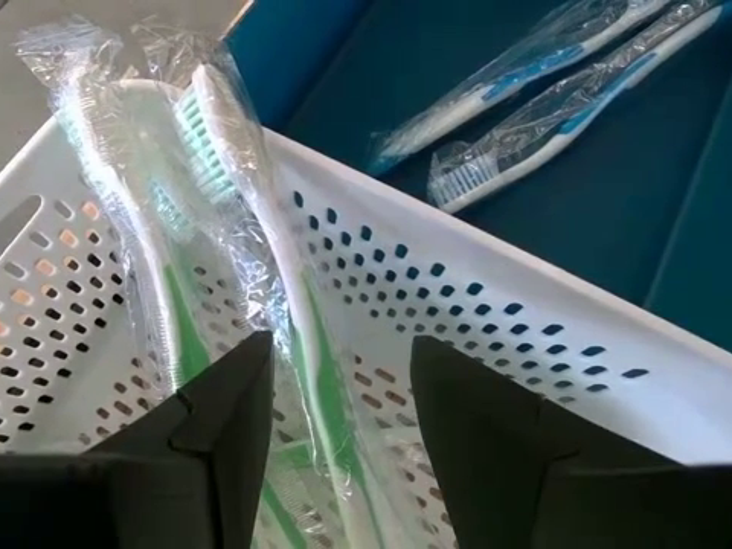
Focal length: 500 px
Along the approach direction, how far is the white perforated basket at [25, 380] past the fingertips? I'd say 0.042 m.
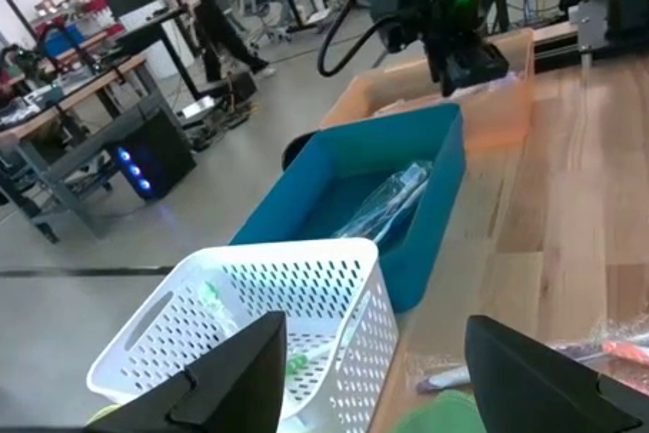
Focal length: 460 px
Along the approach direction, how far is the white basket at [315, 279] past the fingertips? I'd say 0.247 m.
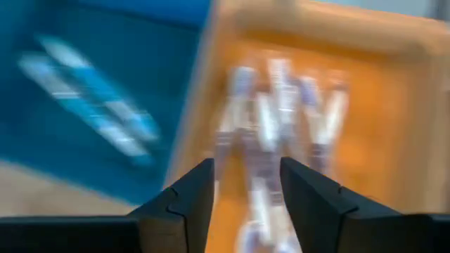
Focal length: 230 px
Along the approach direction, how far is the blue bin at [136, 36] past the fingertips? I'd say 0.180 m.
